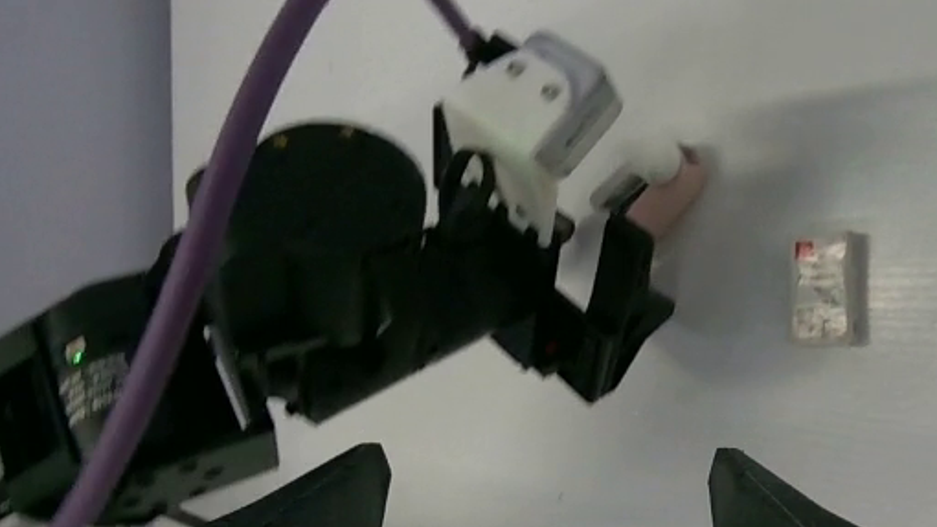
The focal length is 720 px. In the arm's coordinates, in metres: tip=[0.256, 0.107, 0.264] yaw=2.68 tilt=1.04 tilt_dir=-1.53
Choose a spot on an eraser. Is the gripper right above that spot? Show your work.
Eraser: at (825, 285)
Spot straight below the gripper: (892, 404)
Error right in the picture ≈ -0.026 m
Error up in the picture ≈ 0.056 m
Picture right, in the arm's axes = (cos(yaw), sin(yaw)) = (cos(2.68), sin(2.68)) = (-0.895, 0.445)
Picture up, in the arm's axes = (-sin(yaw), cos(yaw)) = (-0.445, -0.895)
Move = error right × picture right + error up × picture up = -0.026 × (-0.895, 0.445) + 0.056 × (-0.445, -0.895) = (-0.002, -0.062) m
New position = tip + move = (0.256, 0.107) + (-0.002, -0.062) = (0.254, 0.045) m
Length of the move = √((-0.002)² + (-0.062)²) = 0.062 m
Lined up (within 0.02 m)? 0.062 ≥ 0.02, so no
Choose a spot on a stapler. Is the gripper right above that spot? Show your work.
Stapler: at (671, 186)
Spot straight below the gripper: (892, 404)
Error right in the picture ≈ -0.105 m
Error up in the picture ≈ 0.113 m
Picture right, in the arm's axes = (cos(yaw), sin(yaw)) = (cos(2.68), sin(2.68)) = (-0.895, 0.445)
Picture up, in the arm's axes = (-sin(yaw), cos(yaw)) = (-0.445, -0.895)
Move = error right × picture right + error up × picture up = -0.105 × (-0.895, 0.445) + 0.113 × (-0.445, -0.895) = (0.044, -0.148) m
New position = tip + move = (0.256, 0.107) + (0.044, -0.148) = (0.300, -0.041) m
Length of the move = √(0.044² + (-0.148)²) = 0.154 m
Lined up (within 0.02 m)? 0.154 ≥ 0.02, so no
